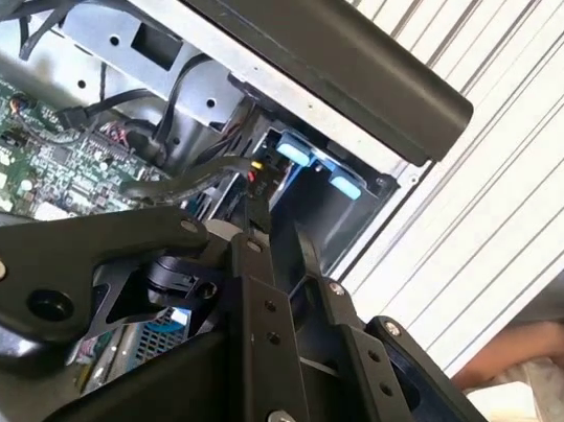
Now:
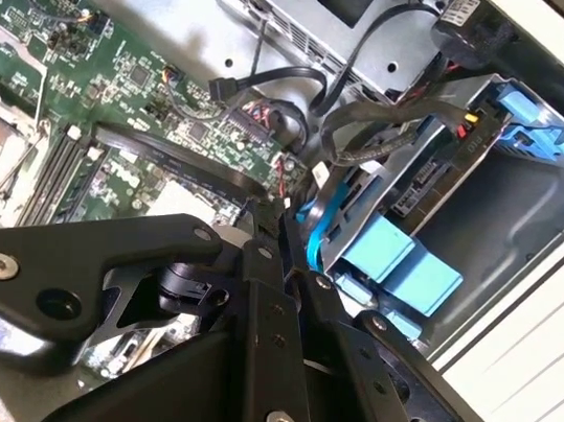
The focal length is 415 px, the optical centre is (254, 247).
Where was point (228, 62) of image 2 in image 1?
[81, 83]
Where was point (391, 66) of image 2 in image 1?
[210, 102]
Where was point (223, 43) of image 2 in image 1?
[72, 65]
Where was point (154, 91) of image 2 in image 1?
[8, 118]
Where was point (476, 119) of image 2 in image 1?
[261, 166]
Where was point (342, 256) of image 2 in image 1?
hidden
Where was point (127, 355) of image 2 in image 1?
hidden
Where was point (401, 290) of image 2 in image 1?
hidden
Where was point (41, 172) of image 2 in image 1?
out of view
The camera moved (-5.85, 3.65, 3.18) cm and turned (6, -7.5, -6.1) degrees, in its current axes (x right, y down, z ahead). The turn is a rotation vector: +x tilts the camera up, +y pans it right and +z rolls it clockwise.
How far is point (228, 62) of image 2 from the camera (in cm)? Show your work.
In image 1: (81, 83)
Lens distortion: small
With the camera's turn undone = (81, 83) rotated by (-6, 7.5, 6.1) degrees = (161, 124)
Shift in x = 161 - 228 = -67 px
Pixels from centre = 161 - 254 = -93 px
Depth = (focal length * move right - pixels from centre * move ahead) / shift = (415 * (-5.85) - (-93) * 3.18) / (-67) = (-2427.75 - (-295.74)) / (-67) = -2132.01 / (-67) = 31.8 cm
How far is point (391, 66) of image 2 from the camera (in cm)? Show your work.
In image 1: (210, 102)
Lens distortion: small
With the camera's turn undone = (210, 102) rotated by (-6, 7.5, 6.1) degrees = (278, 149)
Shift in x = 278 - 391 = -113 px
Pixels from centre = 278 - 254 = 24 px
Depth = (focal length * move right - pixels from centre * move ahead) / shift = (415 * (-5.85) - 24 * 3.18) / (-113) = (-2427.75 - 76.32) / (-113) = -2504.07 / (-113) = 22.2 cm
